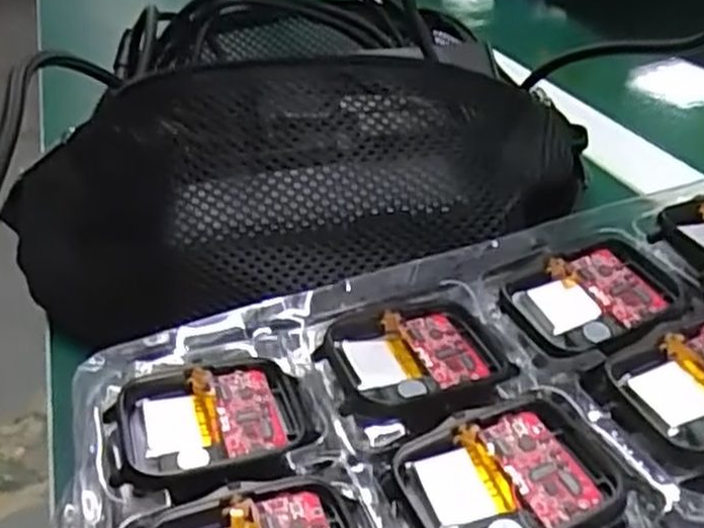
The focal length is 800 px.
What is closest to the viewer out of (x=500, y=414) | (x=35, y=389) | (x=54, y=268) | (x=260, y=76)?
(x=500, y=414)

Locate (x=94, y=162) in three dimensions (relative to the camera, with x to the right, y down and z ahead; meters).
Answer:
(-0.119, -0.047, 0.367)

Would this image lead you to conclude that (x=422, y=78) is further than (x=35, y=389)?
No

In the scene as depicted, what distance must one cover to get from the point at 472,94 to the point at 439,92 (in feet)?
0.064

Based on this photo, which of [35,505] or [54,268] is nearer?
[54,268]

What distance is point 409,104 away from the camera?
320mm

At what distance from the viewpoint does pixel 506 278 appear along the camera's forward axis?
237 millimetres

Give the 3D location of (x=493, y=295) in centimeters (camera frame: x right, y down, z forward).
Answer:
(4.1, 0.9, 23.3)

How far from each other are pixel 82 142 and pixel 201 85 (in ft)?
0.318

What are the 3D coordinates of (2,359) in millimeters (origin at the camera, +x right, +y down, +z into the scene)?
(-662, 181, 1499)

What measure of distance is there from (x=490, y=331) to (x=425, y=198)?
107 mm

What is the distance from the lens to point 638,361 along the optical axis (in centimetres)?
20.2

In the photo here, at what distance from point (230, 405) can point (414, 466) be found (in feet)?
0.166

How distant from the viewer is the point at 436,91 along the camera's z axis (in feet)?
1.074

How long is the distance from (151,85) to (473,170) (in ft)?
0.446

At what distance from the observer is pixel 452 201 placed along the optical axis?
1.055ft

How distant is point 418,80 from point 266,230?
0.086 meters

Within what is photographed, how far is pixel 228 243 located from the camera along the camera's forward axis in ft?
1.026

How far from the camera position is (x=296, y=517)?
6.73 inches

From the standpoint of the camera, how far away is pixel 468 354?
0.710ft

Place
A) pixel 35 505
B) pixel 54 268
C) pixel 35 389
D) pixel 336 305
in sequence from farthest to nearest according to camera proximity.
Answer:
pixel 35 389 > pixel 35 505 > pixel 54 268 > pixel 336 305

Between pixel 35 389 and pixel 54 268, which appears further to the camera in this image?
pixel 35 389

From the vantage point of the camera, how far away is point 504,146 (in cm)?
34.1
